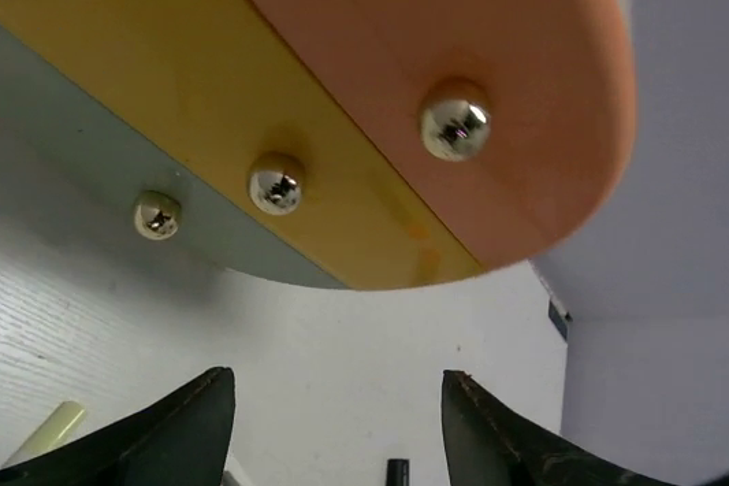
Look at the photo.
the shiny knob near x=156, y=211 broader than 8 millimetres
yes

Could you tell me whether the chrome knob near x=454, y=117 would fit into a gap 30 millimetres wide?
yes

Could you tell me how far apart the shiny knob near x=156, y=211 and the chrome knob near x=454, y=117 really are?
roughly 149 millimetres

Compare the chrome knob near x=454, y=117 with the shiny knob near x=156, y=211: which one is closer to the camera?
the chrome knob

